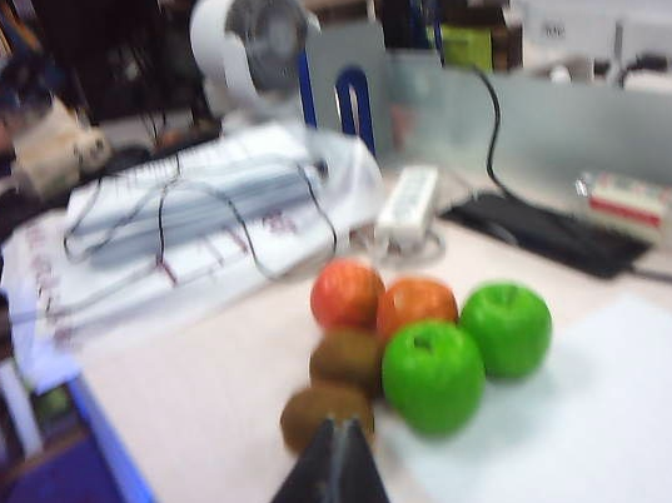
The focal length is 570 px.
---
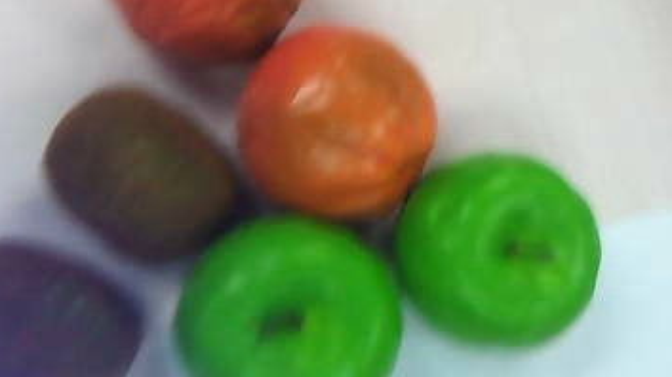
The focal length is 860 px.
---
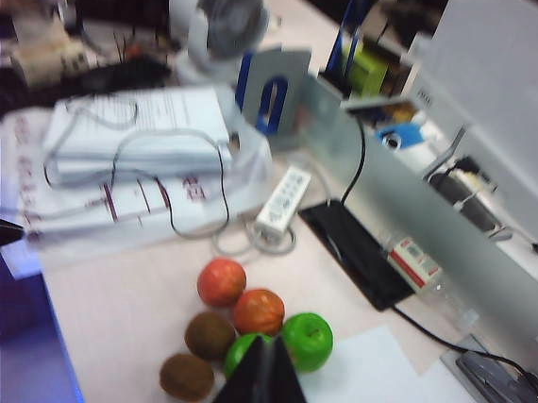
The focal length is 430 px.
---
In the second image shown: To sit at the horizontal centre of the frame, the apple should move left.
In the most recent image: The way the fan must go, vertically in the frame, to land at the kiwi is down.
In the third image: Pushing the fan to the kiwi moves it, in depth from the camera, closer
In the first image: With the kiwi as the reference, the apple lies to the right in the picture.
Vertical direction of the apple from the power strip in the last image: down
